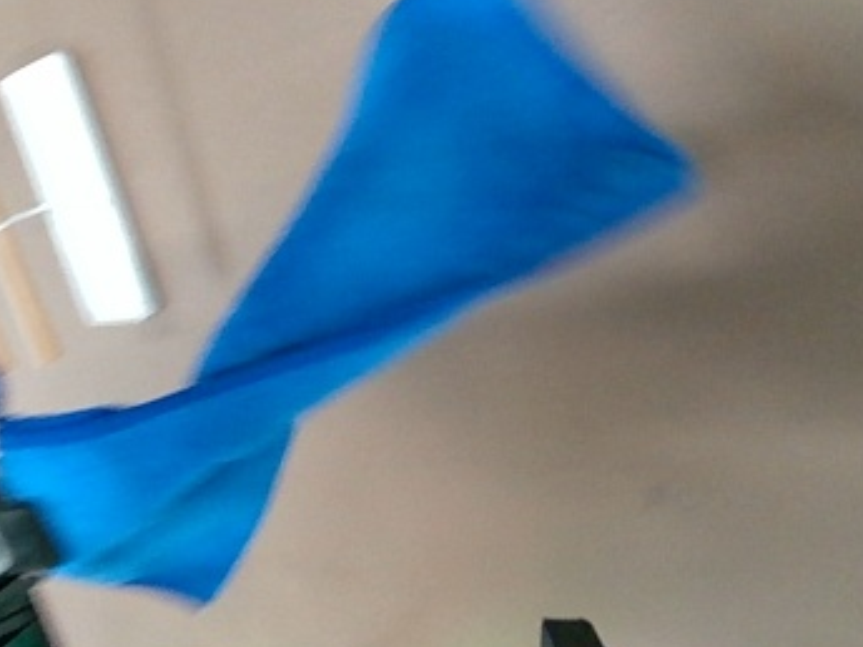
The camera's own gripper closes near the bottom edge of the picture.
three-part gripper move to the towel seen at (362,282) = right by 0.03 m, then up by 0.04 m, then forward by 0.20 m
